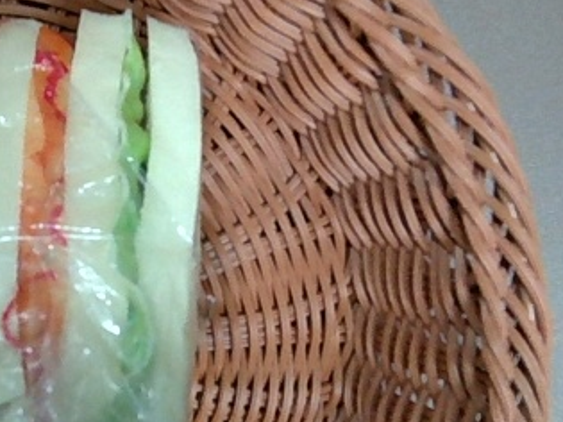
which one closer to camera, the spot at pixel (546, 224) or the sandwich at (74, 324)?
sandwich at (74, 324)
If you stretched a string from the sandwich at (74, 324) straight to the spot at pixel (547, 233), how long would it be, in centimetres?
17
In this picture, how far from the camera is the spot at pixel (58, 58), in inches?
6
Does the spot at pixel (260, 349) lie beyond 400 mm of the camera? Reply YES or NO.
NO.
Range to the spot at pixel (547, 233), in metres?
0.23
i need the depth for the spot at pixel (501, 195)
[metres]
0.17
